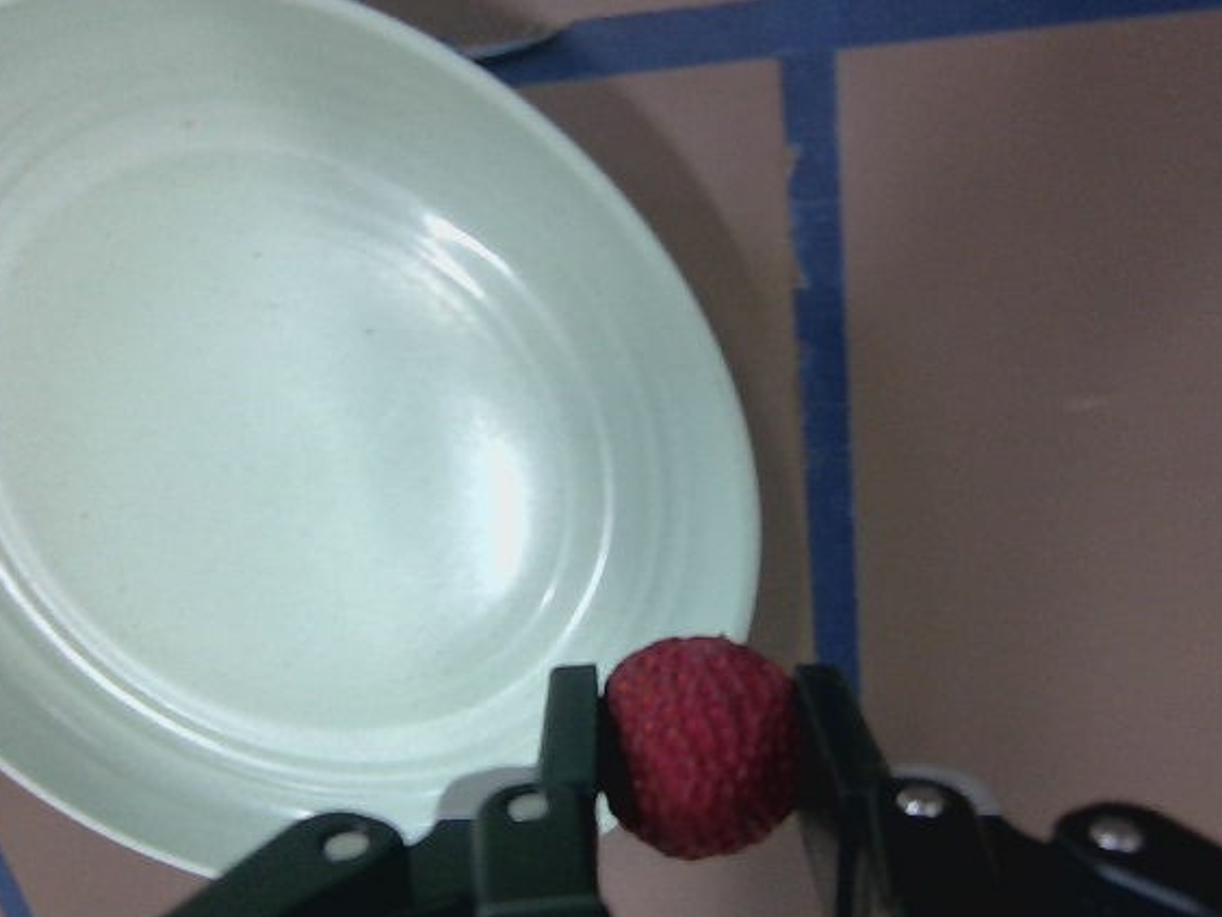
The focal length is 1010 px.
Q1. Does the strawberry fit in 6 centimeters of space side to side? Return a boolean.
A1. true

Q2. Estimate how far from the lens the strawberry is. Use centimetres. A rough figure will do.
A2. about 14 centimeters

